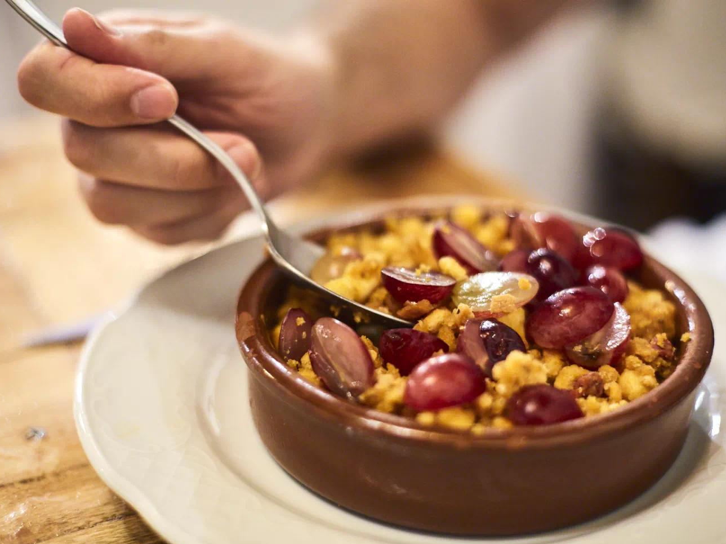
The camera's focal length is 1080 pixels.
> To grasp the clay ramekin, what opening width is needed?
4.7 in
> From the image, estimate how long the halved grape at <493, 289> really is.
1.1 in
> Give me a length estimate for the bowl rim.
5.2 in
> For the clay ramekin and the halved grape at <493, 289>, whose distance to the camera is larger?
the halved grape
> From this photo, how wide is the halved grape at <493, 289>?
0.5 in
> What's the distance to the food in bowl from the camera position?
13.0 in
> Let me know the length of the food in bowl.
5.1 in
